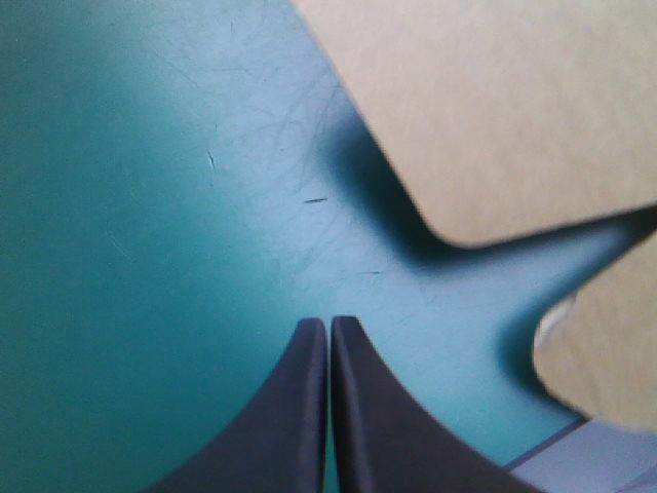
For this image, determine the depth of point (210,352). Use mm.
I'd say 197mm.
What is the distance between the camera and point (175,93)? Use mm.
The camera is 225mm from point (175,93).
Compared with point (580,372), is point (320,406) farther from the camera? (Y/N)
N
